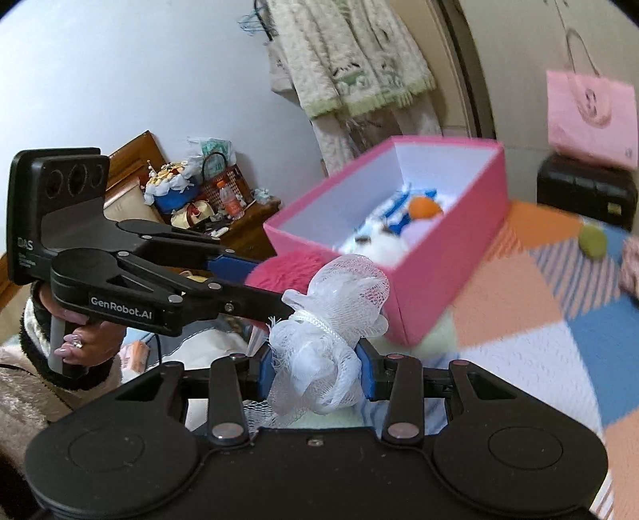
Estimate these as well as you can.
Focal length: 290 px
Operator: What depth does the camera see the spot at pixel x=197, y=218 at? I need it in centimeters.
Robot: 120.0 cm.
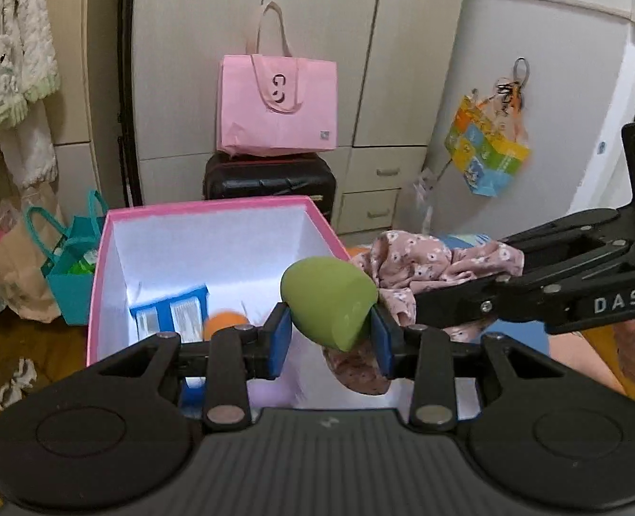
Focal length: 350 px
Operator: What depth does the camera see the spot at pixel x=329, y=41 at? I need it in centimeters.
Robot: 89.6 cm.
